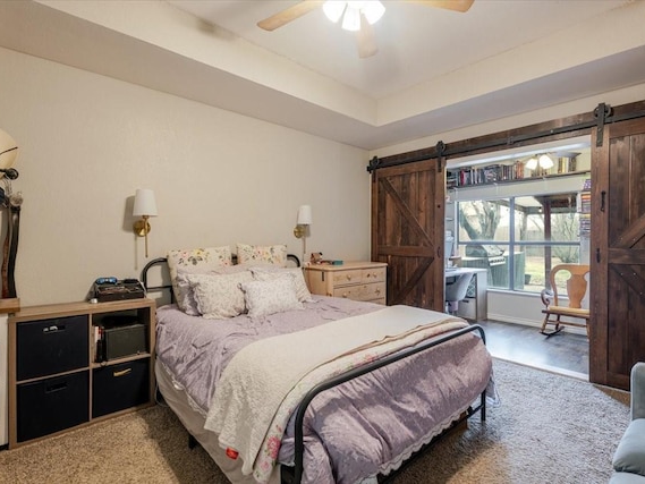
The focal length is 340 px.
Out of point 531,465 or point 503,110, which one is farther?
point 503,110

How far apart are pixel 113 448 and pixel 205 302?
1021mm

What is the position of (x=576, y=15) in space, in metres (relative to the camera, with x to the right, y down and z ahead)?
(1.84, -1.64, 2.44)

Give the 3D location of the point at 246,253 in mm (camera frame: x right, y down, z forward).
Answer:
(-743, 112, 3407)

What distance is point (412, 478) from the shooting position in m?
1.85

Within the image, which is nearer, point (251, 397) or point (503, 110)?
point (251, 397)

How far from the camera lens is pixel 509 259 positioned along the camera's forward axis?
19.0ft

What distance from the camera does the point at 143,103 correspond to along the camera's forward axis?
3.01m

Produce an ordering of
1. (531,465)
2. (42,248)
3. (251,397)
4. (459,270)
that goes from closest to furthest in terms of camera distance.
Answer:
(251,397)
(531,465)
(42,248)
(459,270)

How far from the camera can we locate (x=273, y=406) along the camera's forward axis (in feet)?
4.62

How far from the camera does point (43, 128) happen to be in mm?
2587

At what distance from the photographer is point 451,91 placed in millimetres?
3300

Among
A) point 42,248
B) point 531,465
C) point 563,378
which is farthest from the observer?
point 563,378

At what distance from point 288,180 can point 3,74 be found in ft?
8.02

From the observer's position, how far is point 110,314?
2.84 metres

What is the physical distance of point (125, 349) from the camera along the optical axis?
8.44ft

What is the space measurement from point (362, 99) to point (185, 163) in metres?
1.98

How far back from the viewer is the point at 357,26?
2.09 m

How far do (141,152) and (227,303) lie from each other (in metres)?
1.54

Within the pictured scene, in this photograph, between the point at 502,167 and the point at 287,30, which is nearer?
the point at 287,30

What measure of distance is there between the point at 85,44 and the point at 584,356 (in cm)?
545

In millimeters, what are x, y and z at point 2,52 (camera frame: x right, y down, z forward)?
(-2198, -1303, 2437)

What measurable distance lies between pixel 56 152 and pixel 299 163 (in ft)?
7.58
